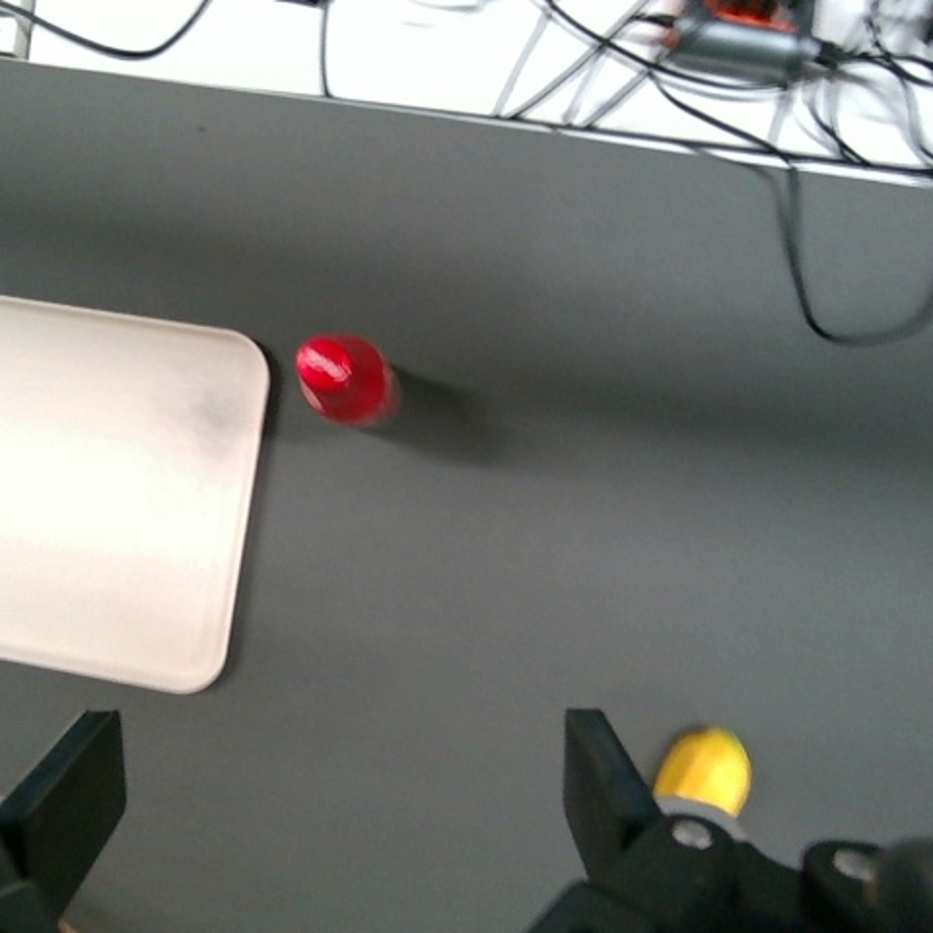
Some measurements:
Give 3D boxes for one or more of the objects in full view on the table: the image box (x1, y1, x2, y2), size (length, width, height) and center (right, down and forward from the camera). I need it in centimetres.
1. red bottle: [295, 334, 398, 428]; [4.5, 4.3, 18.1]; [-6.5, -4.5, 45.4] cm

